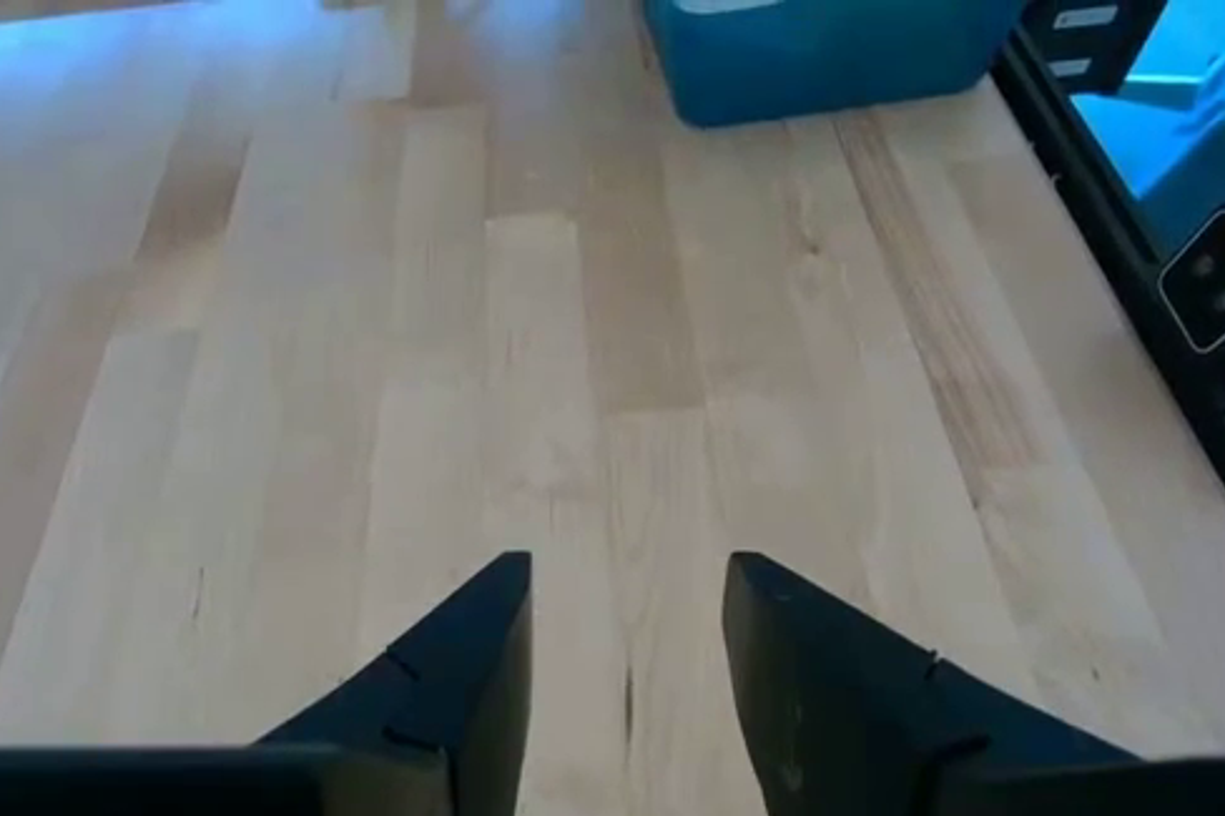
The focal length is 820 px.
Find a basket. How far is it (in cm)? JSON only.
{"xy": [822, 51], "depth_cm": 41.3}
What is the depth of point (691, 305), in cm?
37.9
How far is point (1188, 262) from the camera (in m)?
0.324
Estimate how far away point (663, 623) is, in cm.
29.6
